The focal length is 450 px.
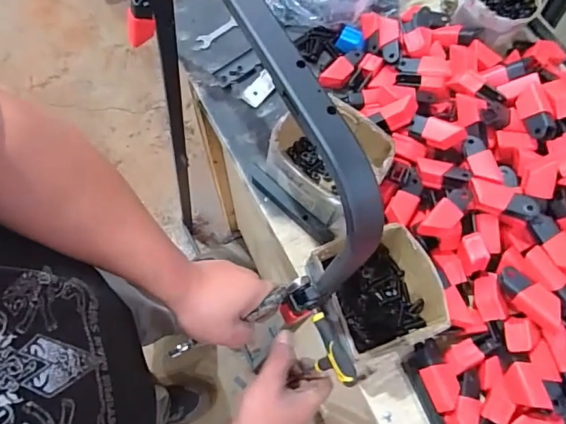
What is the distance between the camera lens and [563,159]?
0.617 meters

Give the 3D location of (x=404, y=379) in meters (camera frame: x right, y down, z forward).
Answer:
(0.162, 0.225, 0.607)

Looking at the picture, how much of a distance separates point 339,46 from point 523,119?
1.032 feet

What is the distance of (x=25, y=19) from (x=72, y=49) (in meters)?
0.285

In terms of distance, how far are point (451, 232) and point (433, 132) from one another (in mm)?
146

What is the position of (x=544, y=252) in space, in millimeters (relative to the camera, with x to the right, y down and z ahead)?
(333, 52, 585)

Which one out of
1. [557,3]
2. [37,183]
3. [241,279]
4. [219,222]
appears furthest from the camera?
[219,222]

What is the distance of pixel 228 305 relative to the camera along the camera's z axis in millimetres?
469

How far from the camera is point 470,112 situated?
66.3cm

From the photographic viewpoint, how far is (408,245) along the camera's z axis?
23.59 inches

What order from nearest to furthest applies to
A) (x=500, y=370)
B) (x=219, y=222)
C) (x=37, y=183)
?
(x=37, y=183) < (x=500, y=370) < (x=219, y=222)

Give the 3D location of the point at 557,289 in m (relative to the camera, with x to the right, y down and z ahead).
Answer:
(0.340, 0.096, 0.567)

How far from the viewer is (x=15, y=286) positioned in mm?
271

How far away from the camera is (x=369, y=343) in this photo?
1.849 ft

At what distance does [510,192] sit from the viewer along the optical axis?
23.32 inches

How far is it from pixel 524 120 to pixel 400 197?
20.9 cm

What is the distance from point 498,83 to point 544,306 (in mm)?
341

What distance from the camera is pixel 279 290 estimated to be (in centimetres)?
49.7

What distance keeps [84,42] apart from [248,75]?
133.6 cm

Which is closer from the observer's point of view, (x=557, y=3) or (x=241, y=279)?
(x=241, y=279)

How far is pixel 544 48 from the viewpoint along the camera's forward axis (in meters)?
0.762

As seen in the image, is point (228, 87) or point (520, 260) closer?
point (520, 260)

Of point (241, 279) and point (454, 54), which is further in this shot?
point (454, 54)
